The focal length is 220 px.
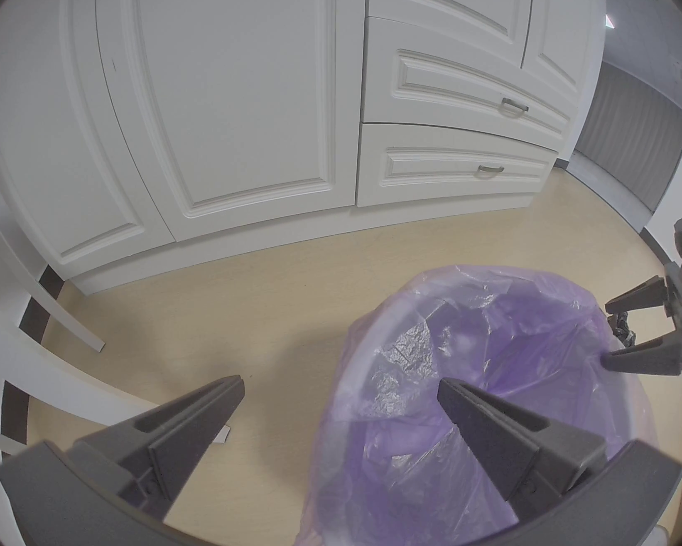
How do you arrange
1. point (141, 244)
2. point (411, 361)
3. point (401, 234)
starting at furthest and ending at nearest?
point (401, 234), point (141, 244), point (411, 361)

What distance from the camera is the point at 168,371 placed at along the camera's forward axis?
0.298m

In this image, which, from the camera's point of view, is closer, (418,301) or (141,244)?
(418,301)

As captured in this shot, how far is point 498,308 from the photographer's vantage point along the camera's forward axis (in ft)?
0.379

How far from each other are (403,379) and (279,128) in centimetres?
38.3

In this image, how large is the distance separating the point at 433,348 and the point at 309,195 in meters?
0.387

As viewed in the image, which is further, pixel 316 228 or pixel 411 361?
pixel 316 228

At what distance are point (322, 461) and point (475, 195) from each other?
72.0 cm

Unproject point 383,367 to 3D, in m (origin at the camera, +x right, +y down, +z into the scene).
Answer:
(0.021, 0.046, 0.099)

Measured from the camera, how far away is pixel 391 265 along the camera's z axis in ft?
1.555

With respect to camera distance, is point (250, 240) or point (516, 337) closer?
point (516, 337)

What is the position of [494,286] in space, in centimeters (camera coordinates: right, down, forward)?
(9.4, 0.8, 11.4)

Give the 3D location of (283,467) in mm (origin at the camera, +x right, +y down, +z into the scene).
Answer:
(-77, 264, 224)

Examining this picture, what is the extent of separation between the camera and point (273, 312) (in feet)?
1.279

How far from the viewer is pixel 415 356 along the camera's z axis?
0.103m

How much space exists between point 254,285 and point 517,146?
782 millimetres

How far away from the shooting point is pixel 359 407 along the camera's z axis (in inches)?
3.45

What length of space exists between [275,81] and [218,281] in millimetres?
398

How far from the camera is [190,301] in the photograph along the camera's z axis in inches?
15.63

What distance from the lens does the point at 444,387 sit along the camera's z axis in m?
0.083

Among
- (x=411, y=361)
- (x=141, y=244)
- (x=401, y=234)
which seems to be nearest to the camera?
(x=411, y=361)

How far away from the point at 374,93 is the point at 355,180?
17.6 cm

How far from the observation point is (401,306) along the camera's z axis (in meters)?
0.114
